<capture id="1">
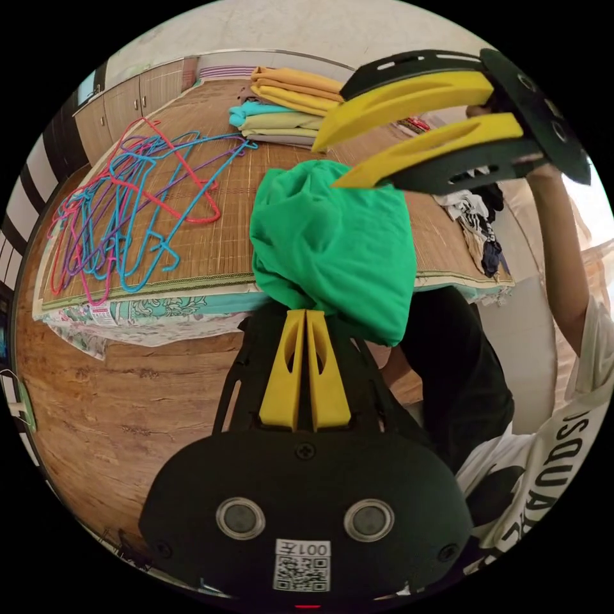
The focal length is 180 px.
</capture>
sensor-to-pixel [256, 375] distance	7.8cm.
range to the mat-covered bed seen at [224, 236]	23.9cm.
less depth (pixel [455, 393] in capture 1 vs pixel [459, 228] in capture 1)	Pixel [455, 393] in capture 1.
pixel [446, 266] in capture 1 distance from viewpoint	39.1cm.
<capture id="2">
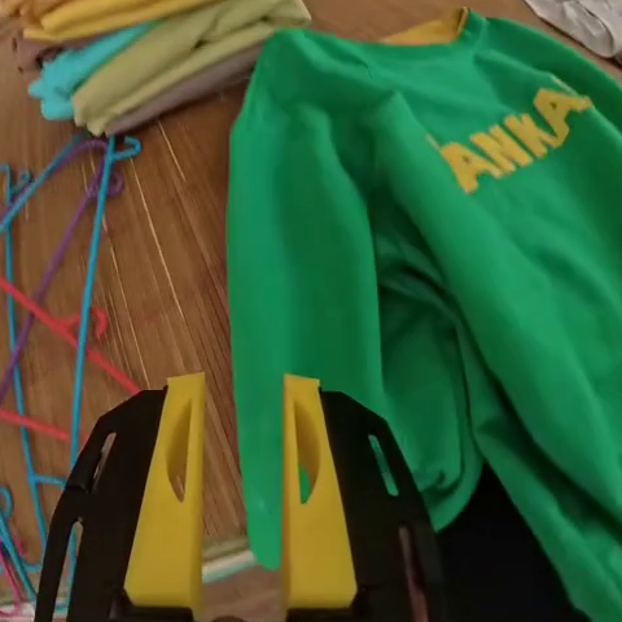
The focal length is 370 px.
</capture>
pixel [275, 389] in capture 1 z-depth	7.2cm.
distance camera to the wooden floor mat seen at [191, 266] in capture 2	27.4cm.
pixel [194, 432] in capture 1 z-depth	56.8cm.
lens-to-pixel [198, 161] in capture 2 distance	31.7cm.
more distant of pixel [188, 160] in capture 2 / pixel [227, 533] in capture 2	Pixel [188, 160] in capture 2.
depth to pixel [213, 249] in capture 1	22.9cm.
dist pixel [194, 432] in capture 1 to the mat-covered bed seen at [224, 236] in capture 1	79.4cm.
